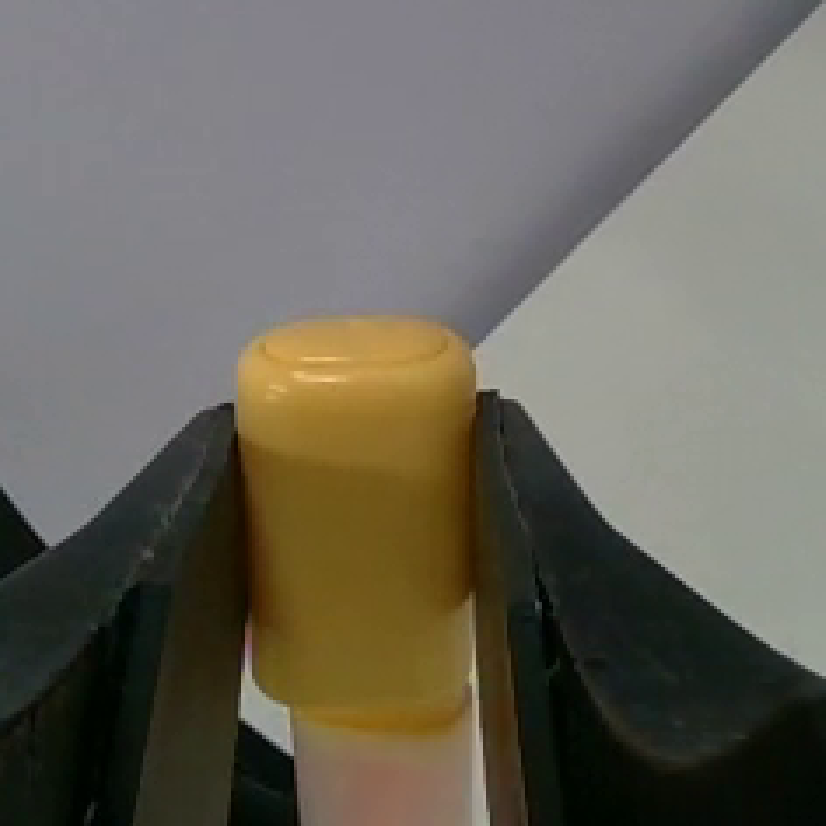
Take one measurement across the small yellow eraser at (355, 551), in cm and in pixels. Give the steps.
Actual size ≈ 4.2 cm
Edges: (355, 320), (355, 722)
Size in pixels = 722 - 320 = 402 px
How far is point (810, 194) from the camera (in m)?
0.591
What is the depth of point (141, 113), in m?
0.564
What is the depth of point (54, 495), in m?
0.618
